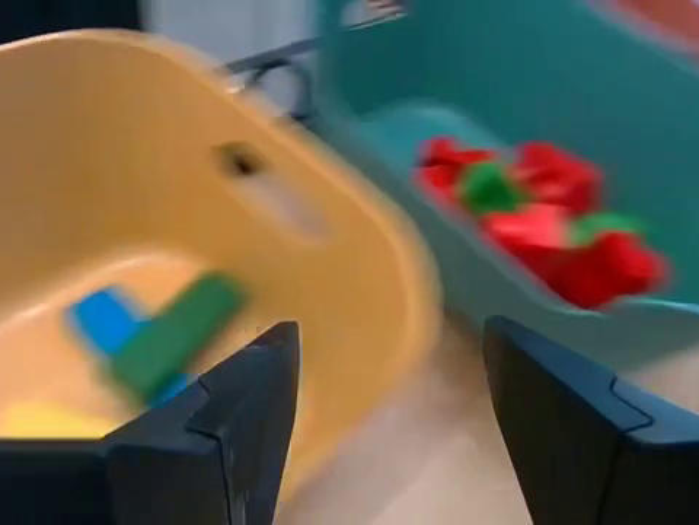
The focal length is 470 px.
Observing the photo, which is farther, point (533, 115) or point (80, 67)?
point (533, 115)

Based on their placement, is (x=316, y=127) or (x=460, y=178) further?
(x=460, y=178)

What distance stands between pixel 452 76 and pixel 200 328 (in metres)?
0.284

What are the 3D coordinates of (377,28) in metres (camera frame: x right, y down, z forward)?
(0.019, -0.158, 0.320)

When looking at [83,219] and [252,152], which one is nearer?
[252,152]

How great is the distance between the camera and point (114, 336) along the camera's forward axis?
0.717 ft

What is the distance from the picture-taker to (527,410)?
8.3 centimetres

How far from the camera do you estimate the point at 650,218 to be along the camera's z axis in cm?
32.5

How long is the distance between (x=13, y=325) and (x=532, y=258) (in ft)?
0.872

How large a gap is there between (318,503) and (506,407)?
0.487 ft

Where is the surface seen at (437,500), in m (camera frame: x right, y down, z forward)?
(0.041, 0.112, 0.220)

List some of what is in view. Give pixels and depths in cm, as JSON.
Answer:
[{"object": "green block", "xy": [169, 339], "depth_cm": 21.6}]

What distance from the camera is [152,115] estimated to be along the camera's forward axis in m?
0.203

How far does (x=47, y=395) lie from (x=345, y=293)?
147 mm

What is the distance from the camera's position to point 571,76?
330 mm

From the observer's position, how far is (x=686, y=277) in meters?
0.299

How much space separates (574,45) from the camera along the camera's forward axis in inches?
12.63

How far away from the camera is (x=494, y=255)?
0.731ft
